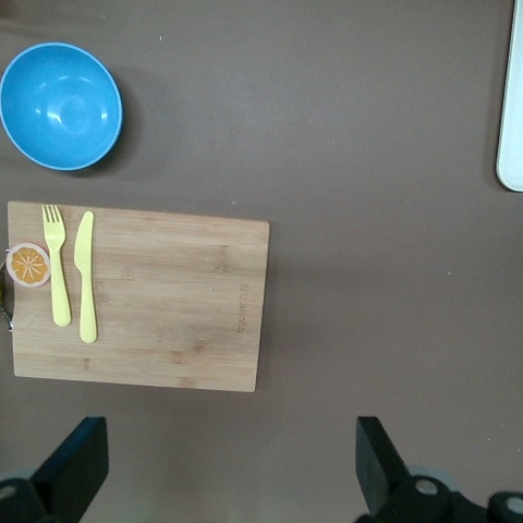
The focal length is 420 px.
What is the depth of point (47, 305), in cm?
55.2
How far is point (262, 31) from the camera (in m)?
0.51
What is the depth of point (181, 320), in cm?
56.3
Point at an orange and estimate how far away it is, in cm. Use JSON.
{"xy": [27, 258], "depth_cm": 53.5}
